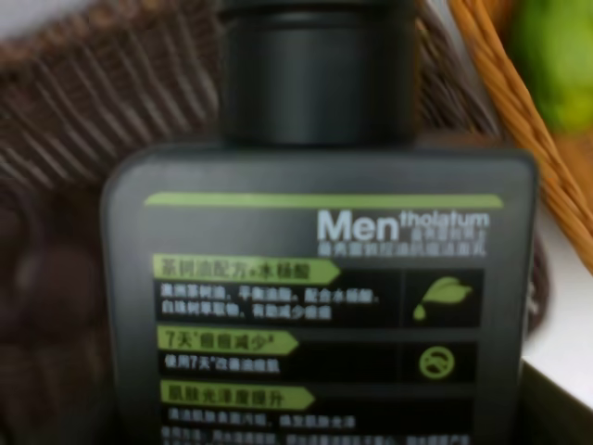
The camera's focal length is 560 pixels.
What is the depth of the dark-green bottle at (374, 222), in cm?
7.2
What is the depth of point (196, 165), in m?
0.072
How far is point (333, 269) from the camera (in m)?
0.073
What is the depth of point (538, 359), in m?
0.302
